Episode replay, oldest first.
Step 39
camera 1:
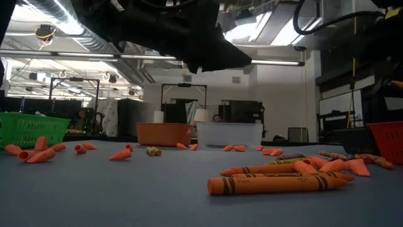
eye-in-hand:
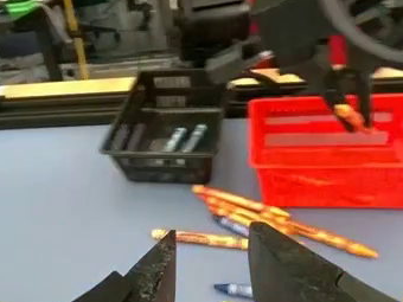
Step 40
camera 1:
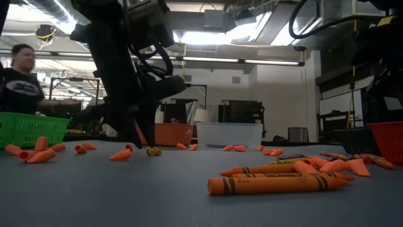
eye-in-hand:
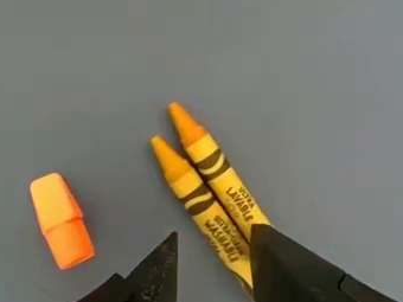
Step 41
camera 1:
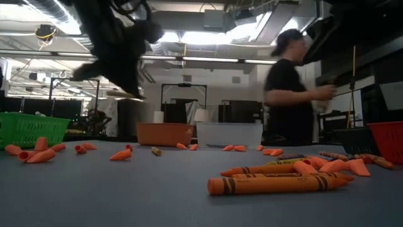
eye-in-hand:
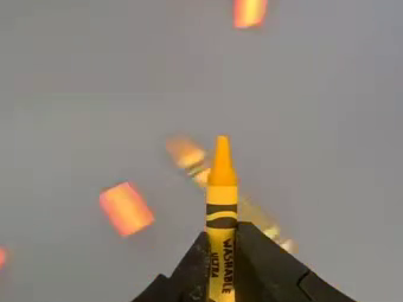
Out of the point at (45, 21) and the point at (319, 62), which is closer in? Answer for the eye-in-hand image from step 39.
the point at (319, 62)
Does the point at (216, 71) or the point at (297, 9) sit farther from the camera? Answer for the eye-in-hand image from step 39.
the point at (216, 71)
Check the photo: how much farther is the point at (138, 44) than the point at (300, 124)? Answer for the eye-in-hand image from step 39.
333.1cm
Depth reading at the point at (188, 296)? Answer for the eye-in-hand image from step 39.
26.9cm
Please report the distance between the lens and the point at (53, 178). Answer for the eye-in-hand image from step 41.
18.4cm
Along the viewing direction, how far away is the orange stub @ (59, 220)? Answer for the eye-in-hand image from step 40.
9.7cm
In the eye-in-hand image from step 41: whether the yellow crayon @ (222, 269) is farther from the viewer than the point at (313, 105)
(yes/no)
no
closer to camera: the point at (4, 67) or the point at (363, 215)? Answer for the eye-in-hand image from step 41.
the point at (4, 67)
